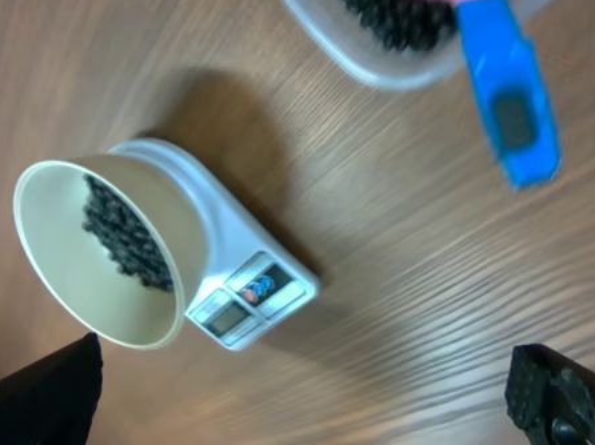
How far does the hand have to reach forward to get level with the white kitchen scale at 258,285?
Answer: 253 millimeters
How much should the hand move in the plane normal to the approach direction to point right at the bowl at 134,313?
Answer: 163 millimeters to the left, then 182 millimeters down
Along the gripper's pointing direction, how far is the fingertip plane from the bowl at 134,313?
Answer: 242 millimeters
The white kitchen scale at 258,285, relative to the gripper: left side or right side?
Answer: Left
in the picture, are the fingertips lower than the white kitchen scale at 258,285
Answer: Yes
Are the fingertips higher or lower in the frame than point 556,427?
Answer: Higher
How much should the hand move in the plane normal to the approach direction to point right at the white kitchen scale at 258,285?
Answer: 50 millimeters to the left, then 158 millimeters down
